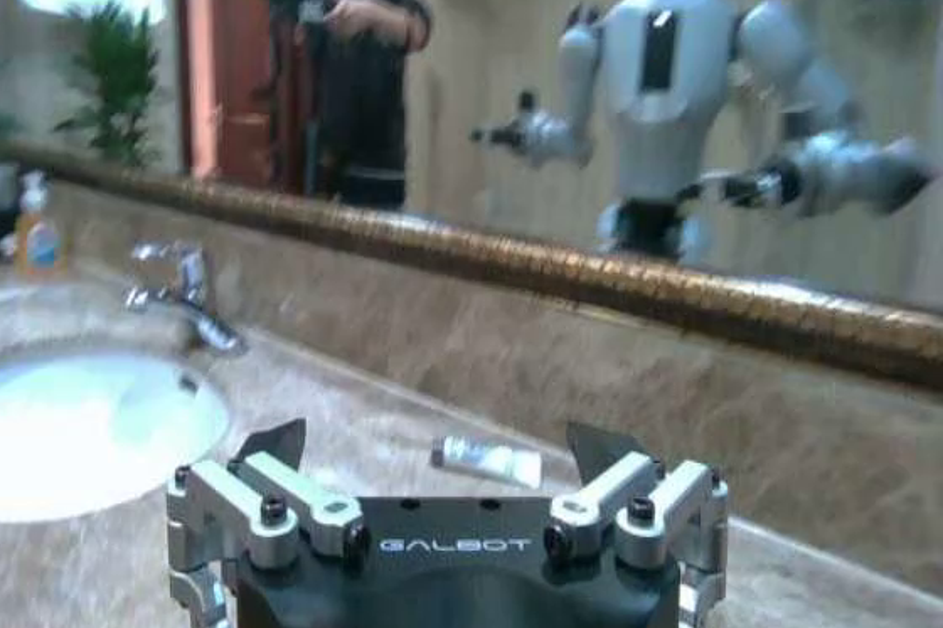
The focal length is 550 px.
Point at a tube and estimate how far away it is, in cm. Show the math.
Location: (485, 462)
Endpoints: (431, 449), (540, 471)
Span in the image = √((540 - 431)² + (471 - 449)²) = 111 px
True span ≈ 11.9 cm
Depth = focal length · true span / span in the image = 550 · 11.9 / 111 = 59.0 cm
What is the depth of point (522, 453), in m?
0.61
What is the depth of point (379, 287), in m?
0.75
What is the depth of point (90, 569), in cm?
45.8
